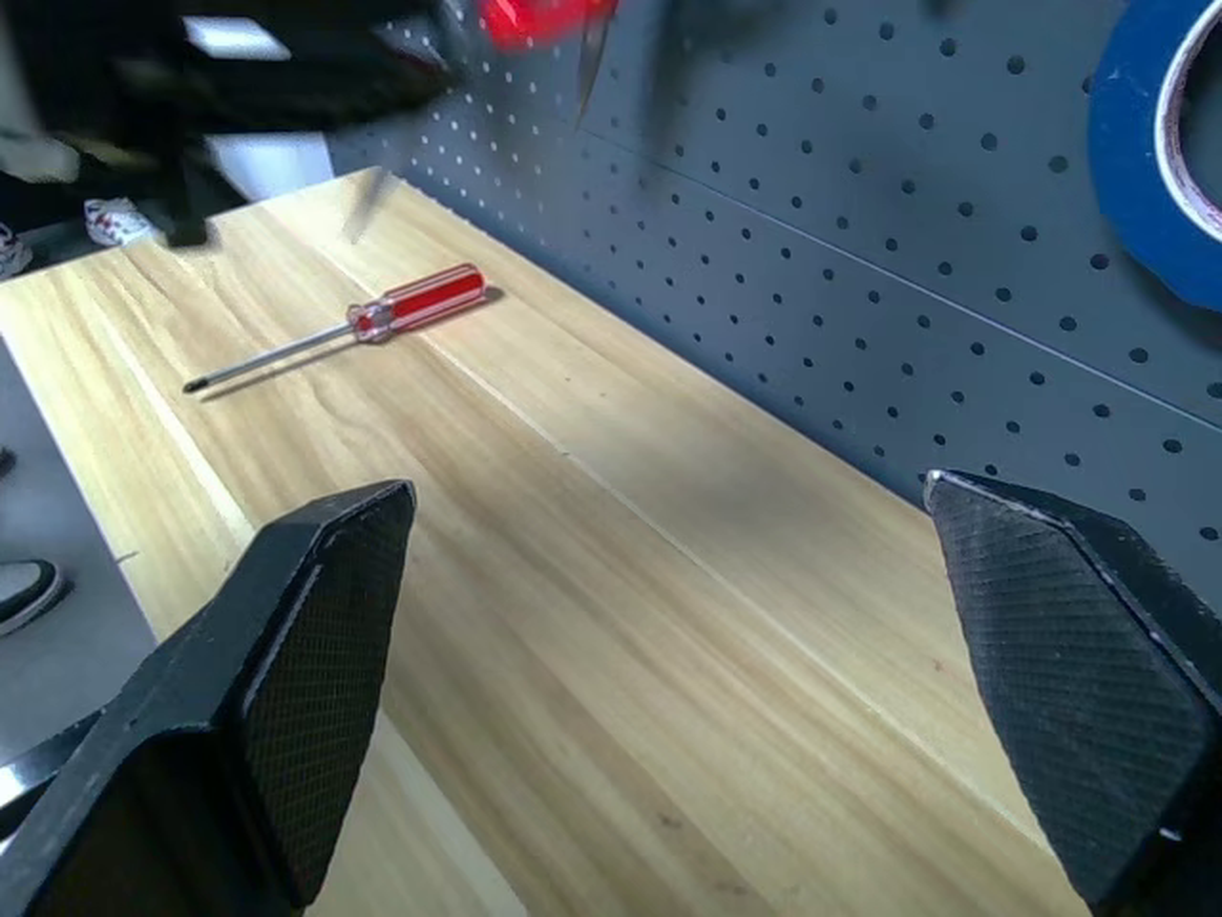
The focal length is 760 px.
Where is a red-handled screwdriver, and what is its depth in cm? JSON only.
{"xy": [417, 304], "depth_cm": 45.2}
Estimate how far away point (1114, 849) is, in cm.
6.6
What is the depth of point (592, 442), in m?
0.38
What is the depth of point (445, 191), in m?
0.58
